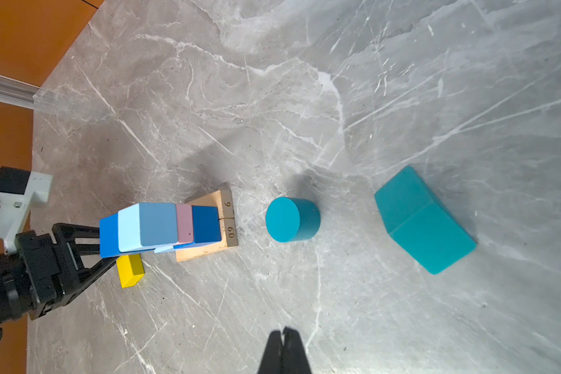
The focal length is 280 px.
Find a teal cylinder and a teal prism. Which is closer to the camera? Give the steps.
Teal cylinder: at (291, 219), depth ≈ 19.4 cm
Teal prism: at (424, 219), depth ≈ 15.2 cm
Compare the depths: 15.2 < 19.4
Answer: teal prism
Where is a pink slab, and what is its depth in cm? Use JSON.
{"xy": [184, 223], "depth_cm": 22.6}
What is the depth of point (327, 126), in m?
0.218
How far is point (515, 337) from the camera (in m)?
0.145
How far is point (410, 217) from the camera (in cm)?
15.3
